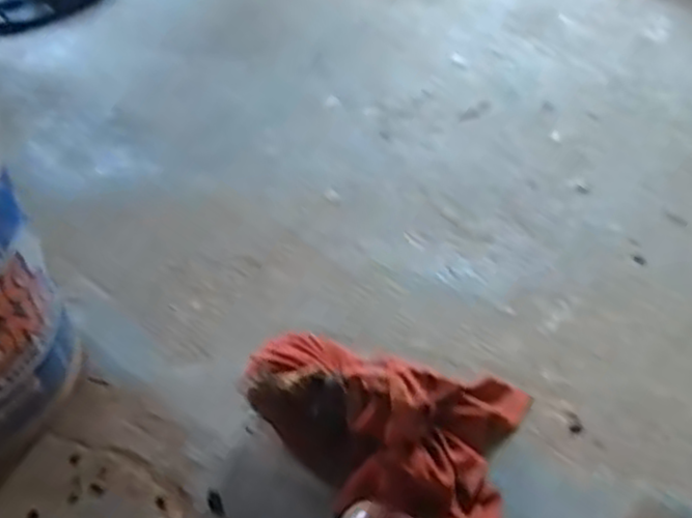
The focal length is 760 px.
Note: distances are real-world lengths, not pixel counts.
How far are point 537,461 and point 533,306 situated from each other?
200 millimetres

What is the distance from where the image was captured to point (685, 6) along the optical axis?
4.560ft

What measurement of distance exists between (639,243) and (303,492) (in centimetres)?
52.6

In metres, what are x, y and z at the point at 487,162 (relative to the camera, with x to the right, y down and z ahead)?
(0.206, -0.141, 1.104)

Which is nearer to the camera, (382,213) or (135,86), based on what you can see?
(382,213)

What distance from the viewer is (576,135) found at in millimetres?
1123

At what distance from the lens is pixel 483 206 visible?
1.035 metres

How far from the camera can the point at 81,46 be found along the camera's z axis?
1.494 m

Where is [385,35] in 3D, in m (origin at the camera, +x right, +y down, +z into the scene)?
(0.072, -0.407, 1.387)

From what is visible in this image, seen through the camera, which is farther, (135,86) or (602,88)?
(135,86)

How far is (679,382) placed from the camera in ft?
2.591

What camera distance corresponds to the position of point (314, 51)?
135.7 cm

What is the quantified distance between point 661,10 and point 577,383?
883mm

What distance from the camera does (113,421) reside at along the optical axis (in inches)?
31.88

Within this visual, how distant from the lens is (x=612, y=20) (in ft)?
4.465

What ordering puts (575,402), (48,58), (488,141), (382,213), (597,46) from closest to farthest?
(575,402) < (382,213) < (488,141) < (597,46) < (48,58)

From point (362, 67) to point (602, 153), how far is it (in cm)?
44.2

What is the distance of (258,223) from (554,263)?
0.392m

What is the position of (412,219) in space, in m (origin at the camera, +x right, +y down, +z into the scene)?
(0.090, -0.054, 1.027)

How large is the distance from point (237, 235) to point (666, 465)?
589 millimetres

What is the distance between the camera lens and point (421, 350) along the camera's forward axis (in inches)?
33.09

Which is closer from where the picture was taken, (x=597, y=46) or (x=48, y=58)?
(x=597, y=46)

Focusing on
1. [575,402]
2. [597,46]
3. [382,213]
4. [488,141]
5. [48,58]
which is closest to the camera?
[575,402]
